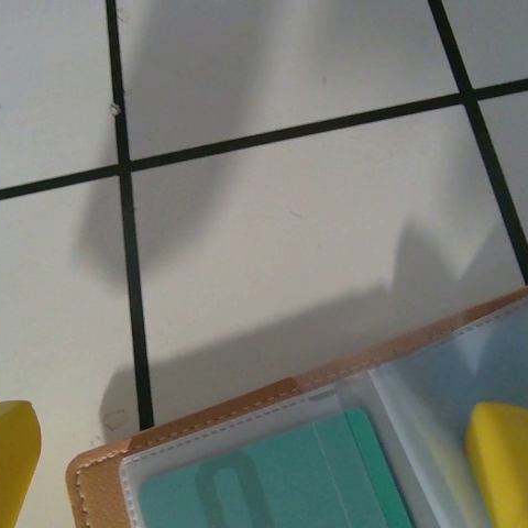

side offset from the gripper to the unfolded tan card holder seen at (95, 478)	0.04 metres left
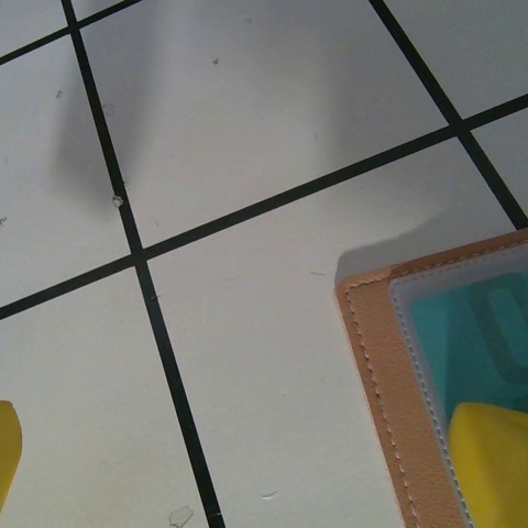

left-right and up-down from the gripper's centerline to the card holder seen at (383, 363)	0.04 metres right, 0.00 metres up
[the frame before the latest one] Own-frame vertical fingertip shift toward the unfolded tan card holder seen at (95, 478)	Down
